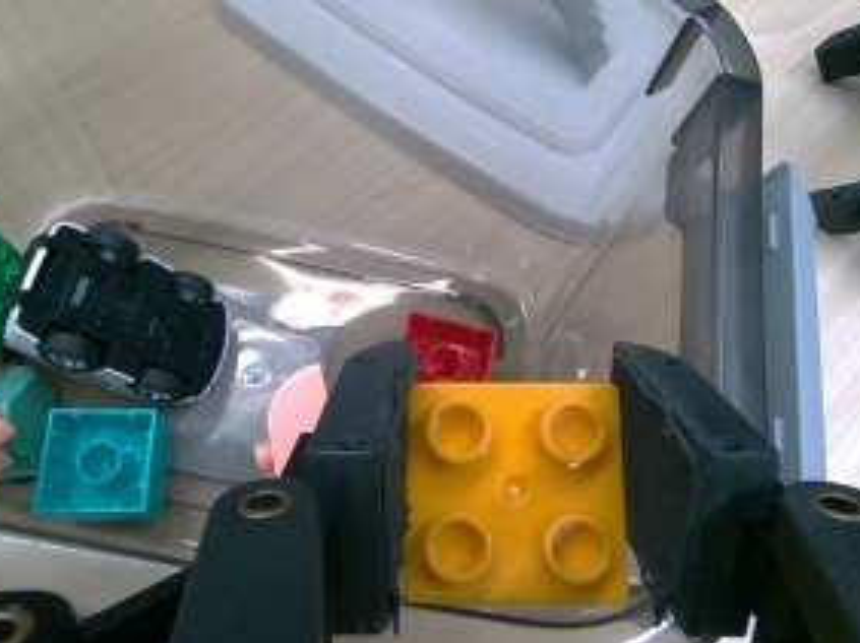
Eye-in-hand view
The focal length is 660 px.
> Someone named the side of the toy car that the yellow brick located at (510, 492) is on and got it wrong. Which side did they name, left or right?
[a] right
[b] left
[b]
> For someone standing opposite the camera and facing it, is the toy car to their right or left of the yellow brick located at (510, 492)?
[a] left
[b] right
[b]
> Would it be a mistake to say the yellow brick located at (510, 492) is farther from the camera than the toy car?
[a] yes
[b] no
[a]
